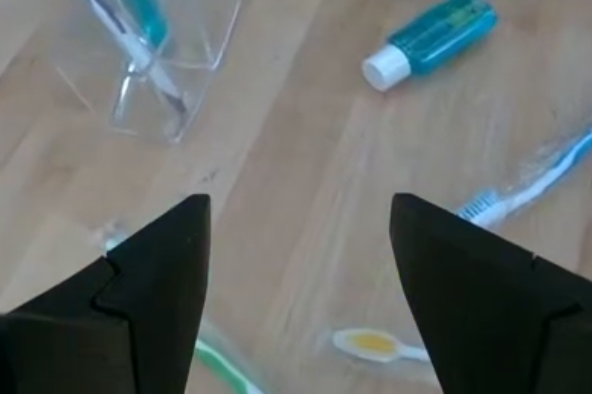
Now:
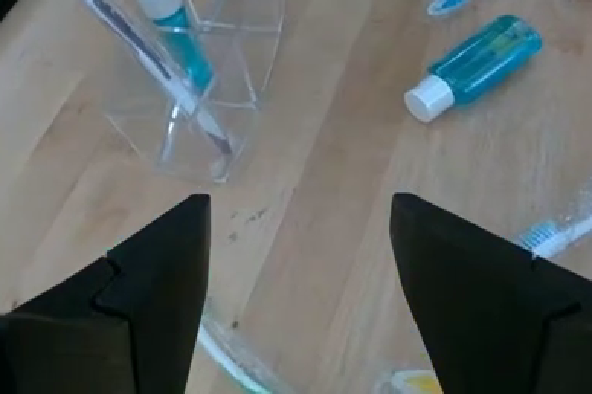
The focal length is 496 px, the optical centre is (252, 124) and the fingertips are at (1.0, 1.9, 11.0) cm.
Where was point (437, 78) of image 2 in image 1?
[394, 48]
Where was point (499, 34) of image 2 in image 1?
[458, 8]
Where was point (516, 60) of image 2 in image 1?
[473, 34]
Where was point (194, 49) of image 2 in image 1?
[151, 4]
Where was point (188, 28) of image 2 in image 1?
out of view
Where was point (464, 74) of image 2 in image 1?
[422, 45]
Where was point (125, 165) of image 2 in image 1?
[76, 121]
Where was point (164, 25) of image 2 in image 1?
out of view
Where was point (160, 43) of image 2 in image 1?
out of view
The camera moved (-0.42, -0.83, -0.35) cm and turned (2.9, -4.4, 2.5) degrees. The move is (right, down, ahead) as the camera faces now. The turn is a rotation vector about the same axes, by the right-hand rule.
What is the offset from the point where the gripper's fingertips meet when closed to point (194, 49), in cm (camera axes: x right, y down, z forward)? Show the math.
Match in image 1: (151, 4)
Lens distortion: small
With the camera's turn undone = (151, 4) rotated by (-2.9, 4.4, -2.5) degrees = (187, 35)
Shift in y = 35 - 49 = -14 px
Pixels from centre = 35 - 124 = -89 px
Depth = (focal length * move down - pixels from centre * move ahead) / shift = (496 * (-0.83) - (-89) * (-0.35)) / (-14) = (-411.68 - 31.15) / (-14) = -442.83 / (-14) = 31.6 cm
Right of the camera = (x - centre x) * depth / focal length = (194 - 252) * 31.6 / 496 = -3.7 cm
Down from the camera = (y - centre y) * depth / focal length = (49 - 124) * 31.6 / 496 = -4.8 cm
From the fingertips = (right, down, depth) - fingertips = (-3.7, -4.8, 31.6) - (1.0, 1.9, 11.0) = (-4.7, -6.7, 20.6) cm
Between the fingers? no
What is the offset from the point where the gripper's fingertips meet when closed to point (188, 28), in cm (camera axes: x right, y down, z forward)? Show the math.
Match in image 1: out of view, so can't triangulate
Depth ~ 30.1 cm
Right of the camera = (x - centre x) * depth / focal length = (188 - 252) * 30.1 / 496 = -3.9 cm
Down from the camera = (y - centre y) * depth / focal length = (28 - 124) * 30.1 / 496 = -5.8 cm
From the fingertips = (right, down, depth) - fingertips = (-3.9, -5.8, 30.1) - (1.0, 1.9, 11.0) = (-4.9, -7.7, 19.1) cm
Between the fingers? no
